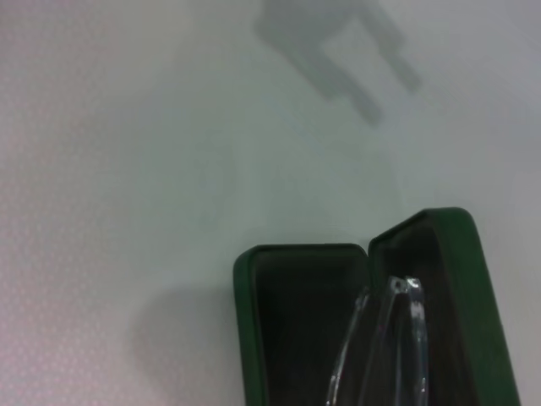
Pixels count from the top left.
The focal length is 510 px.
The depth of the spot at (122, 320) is 7.6 inches.
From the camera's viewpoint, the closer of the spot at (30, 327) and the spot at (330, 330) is the spot at (30, 327).
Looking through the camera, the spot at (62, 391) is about 6.9 inches away.
